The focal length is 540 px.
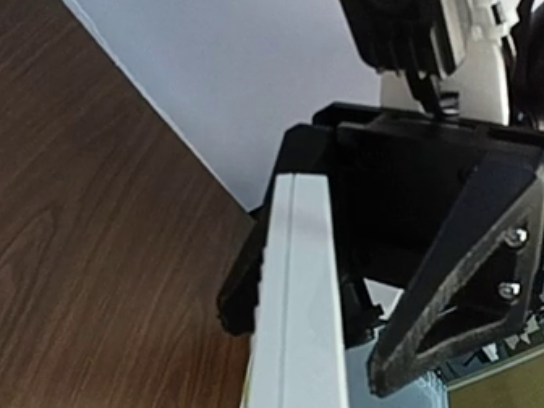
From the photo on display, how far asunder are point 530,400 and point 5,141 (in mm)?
2976

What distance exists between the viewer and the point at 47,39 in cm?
55.9

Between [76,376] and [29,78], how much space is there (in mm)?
300

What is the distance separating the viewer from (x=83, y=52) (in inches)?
23.85

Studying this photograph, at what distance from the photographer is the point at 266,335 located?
9.3 cm

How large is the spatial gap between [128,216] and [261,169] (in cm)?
26.4

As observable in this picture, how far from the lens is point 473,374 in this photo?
9.713ft

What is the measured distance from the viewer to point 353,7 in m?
0.164

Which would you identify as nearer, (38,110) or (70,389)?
(70,389)

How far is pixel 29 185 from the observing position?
1.509ft

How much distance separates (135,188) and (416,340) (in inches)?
19.07

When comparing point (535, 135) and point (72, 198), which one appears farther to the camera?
point (72, 198)

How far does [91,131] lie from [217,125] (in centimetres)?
22.0

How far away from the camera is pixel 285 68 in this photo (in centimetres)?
68.6

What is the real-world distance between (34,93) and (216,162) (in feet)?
1.032

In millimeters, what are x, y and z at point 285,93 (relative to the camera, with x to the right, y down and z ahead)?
(18, -145, 706)

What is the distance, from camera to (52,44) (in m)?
0.563

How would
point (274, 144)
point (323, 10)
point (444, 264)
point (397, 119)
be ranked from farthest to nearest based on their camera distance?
point (274, 144)
point (323, 10)
point (397, 119)
point (444, 264)

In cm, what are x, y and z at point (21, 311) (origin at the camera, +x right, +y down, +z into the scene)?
(-19.8, 8.7, 39.7)

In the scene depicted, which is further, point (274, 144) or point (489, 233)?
point (274, 144)

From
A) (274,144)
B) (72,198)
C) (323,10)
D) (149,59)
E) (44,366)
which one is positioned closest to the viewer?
(44,366)

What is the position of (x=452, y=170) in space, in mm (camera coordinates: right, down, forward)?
(62, -11, 179)

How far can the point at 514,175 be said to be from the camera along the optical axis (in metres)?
0.153
